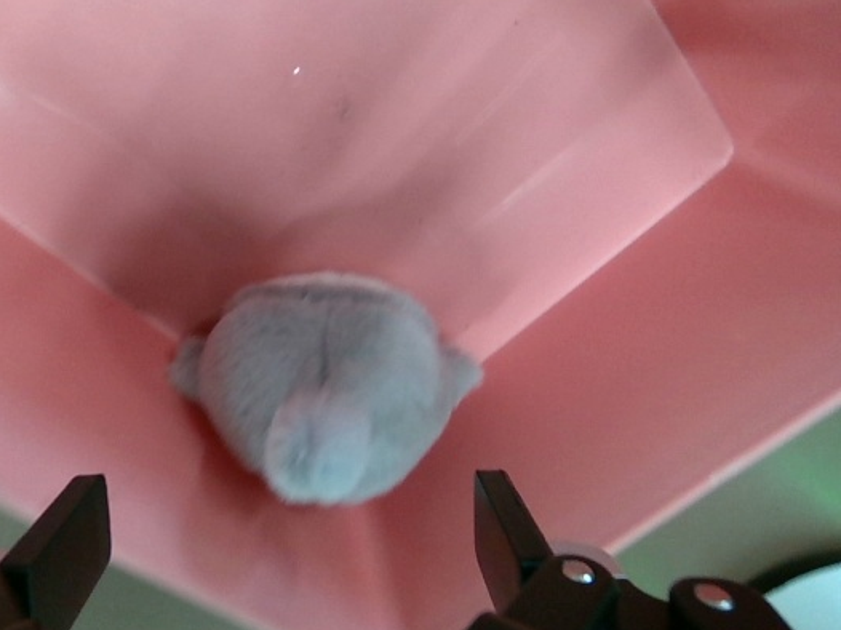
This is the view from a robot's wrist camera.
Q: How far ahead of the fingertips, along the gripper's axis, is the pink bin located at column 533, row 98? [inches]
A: That'd be 3.1 in.
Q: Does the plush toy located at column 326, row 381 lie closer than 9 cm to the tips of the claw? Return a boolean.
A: true
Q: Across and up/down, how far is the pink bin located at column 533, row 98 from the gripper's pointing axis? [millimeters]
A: Move 86 mm to the right and 110 mm up.
